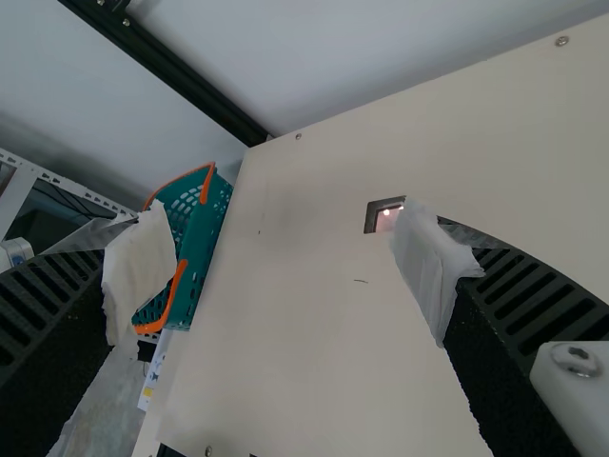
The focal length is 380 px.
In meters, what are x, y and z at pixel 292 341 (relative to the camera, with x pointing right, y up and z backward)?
(-0.018, -0.163, -0.538)

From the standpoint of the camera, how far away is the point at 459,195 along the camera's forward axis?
45.7 cm

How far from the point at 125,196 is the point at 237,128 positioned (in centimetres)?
86.8

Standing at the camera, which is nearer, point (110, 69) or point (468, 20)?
point (468, 20)

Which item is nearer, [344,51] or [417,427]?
[417,427]

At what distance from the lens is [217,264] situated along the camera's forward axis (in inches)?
29.42

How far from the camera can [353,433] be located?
1.385 ft

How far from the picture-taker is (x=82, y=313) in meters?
0.080

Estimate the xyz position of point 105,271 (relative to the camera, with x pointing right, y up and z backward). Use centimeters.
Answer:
(-4.7, -1.0, -8.7)

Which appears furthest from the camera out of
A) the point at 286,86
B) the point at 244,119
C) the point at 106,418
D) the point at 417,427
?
the point at 106,418

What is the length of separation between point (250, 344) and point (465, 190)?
38.9 centimetres

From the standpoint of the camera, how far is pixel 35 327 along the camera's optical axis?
72 millimetres

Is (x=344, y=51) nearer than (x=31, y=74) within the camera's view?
Yes

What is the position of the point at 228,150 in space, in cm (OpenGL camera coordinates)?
(-20.1, 20.3, -98.5)

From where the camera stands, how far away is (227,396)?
1.893 ft

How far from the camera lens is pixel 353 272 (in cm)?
51.7

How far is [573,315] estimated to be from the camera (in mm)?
71

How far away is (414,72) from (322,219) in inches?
11.53

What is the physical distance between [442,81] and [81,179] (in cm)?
136.2

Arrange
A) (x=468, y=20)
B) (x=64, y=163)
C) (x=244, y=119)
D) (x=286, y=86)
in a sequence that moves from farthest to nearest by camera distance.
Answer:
1. (x=64, y=163)
2. (x=244, y=119)
3. (x=286, y=86)
4. (x=468, y=20)

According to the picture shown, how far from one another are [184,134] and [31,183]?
1.749ft

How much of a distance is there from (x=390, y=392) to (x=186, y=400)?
0.389 m

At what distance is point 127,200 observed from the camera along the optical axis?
1.498 metres
